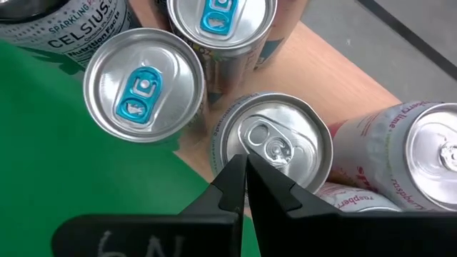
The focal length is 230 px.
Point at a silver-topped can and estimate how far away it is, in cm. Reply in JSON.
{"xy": [145, 93], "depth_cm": 10.0}
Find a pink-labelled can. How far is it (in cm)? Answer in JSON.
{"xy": [395, 143], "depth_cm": 11.9}
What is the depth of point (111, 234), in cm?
3.3
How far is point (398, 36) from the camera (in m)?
1.349
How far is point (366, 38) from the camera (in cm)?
133.4
